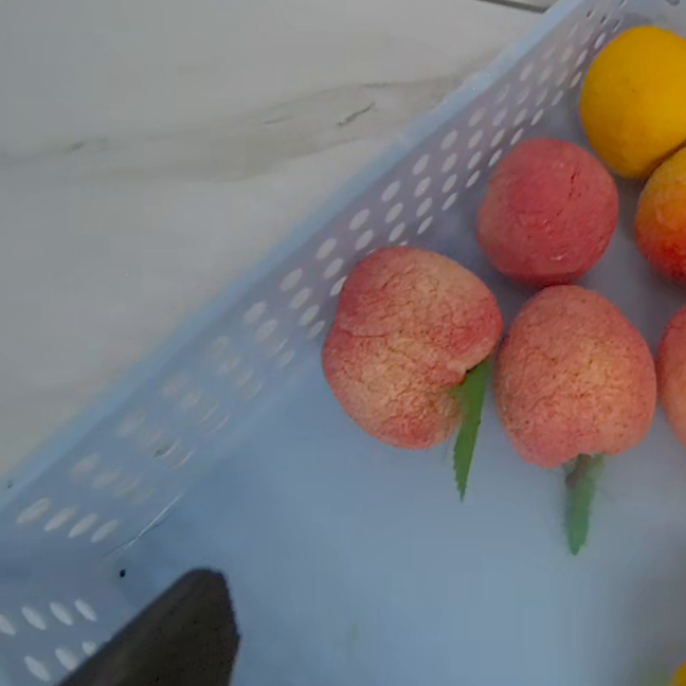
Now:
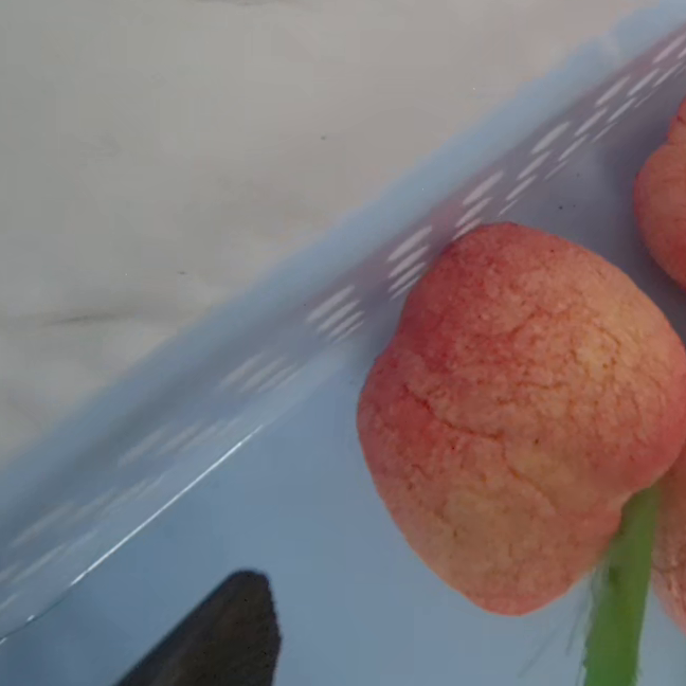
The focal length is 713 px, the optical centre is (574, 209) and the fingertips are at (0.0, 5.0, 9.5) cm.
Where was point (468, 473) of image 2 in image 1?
[370, 355]
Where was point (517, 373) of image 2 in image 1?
[387, 302]
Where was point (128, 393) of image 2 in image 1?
[175, 342]
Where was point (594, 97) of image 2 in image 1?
[407, 168]
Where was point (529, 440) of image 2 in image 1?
[397, 332]
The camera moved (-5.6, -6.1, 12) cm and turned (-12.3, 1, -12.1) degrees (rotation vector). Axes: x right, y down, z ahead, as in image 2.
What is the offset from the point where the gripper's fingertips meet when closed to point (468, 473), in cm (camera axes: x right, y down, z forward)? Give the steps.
Same point in image 1: (370, 355)
Lens distortion: small
Corrected for the turn = (370, 355) rotated by (12.3, -1, 12.1) degrees = (350, 155)
Shift in y = 155 - 473 = -318 px
Pixels from centre = 155 - 209 = -54 px
Depth = (focal length × move down - pixels from centre × move ahead) / shift = (713 × (-6.1) - (-54) × 12) / (-318) = (-4349.3 - (-648)) / (-318) = -3701.3 / (-318) = 11.6 cm
Right of the camera ≈ -1.7 cm
Down from the camera ≈ 4.0 cm
Offset = (right, down, depth) - fingertips = (-1.7, 4.0, 11.6) - (0.0, 5.0, 9.5) = (-1.7, -1.0, 2.1) cm
Between the fingers? no
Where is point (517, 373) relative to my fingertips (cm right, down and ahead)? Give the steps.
Same point in image 1: (387, 302)
Lens distortion: small
Corrected for the turn = (387, 302) rotated by (12.3, -1, 12.1) degrees = (374, 107)
Shift in y = 107 - 373 = -266 px
Pixels from centre = 107 - 209 = -102 px
Depth = (focal length × move down - pixels from centre × move ahead) / shift = (713 × (-6.1) - (-102) × 12) / (-266) = (-4349.3 - (-1224)) / (-266) = -3125.3 / (-266) = 11.7 cm
Right of the camera ≈ -0.9 cm
Down from the camera ≈ 2.5 cm
Offset = (right, down, depth) - fingertips = (-0.9, 2.5, 11.7) - (0.0, 5.0, 9.5) = (-0.9, -2.5, 2.2) cm
Between the fingers? no
